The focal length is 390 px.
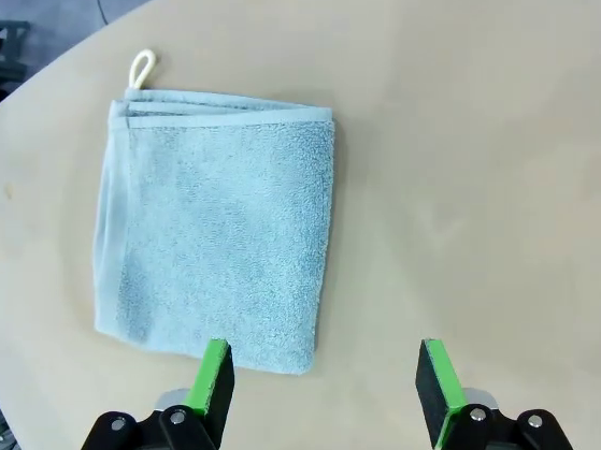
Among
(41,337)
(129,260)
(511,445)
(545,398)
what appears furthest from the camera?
(41,337)

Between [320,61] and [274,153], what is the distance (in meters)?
0.07

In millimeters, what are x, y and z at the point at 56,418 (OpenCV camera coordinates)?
(-331, 252, 401)

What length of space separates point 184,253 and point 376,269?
0.14m

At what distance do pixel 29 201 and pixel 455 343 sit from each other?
0.41 metres

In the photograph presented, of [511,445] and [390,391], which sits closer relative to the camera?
[511,445]

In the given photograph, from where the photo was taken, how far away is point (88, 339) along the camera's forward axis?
13.32 inches

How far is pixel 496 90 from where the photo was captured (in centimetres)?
19.9

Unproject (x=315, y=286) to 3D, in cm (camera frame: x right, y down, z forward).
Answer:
(1.0, 4.0, 25.0)

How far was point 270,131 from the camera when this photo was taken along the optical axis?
0.775ft

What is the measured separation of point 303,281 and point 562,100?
202mm

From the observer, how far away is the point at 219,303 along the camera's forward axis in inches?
10.74

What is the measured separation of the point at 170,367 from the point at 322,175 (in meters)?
0.21

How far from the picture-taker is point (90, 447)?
0.264 feet

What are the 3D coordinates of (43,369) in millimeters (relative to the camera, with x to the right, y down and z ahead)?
(-322, 174, 384)

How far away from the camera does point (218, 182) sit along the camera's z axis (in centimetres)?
25.7

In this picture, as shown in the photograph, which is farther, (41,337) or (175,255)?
(41,337)

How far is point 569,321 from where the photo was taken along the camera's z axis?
205 mm

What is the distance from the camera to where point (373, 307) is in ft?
0.80

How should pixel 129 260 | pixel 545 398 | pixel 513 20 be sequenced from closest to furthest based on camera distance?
pixel 513 20
pixel 545 398
pixel 129 260

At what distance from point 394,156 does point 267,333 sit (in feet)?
0.48

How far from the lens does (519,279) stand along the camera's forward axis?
0.698ft

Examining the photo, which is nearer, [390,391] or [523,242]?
[523,242]
